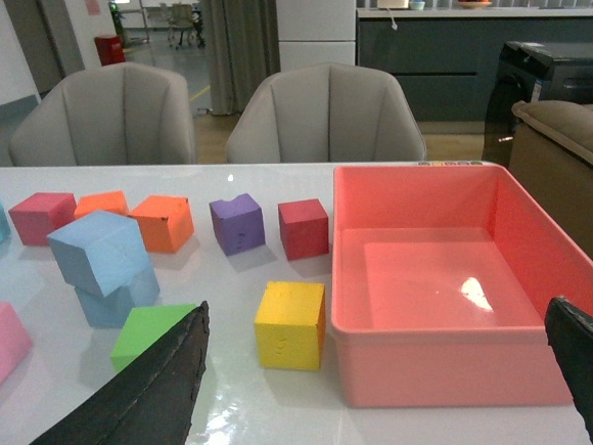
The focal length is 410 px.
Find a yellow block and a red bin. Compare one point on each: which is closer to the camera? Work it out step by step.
Yellow block: at (291, 324), depth ≈ 37.2 cm
Red bin: at (450, 370), depth ≈ 33.3 cm
Compare the depths: 33.3 < 37.2
Closer to the camera: red bin
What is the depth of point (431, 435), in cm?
34.7
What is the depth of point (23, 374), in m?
0.408
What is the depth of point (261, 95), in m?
1.026
